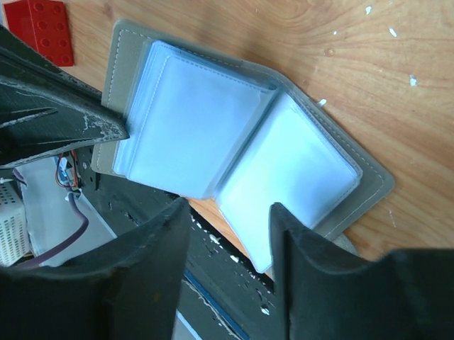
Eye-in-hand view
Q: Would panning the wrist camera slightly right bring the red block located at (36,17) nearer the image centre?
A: No
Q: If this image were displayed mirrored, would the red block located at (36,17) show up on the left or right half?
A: Right
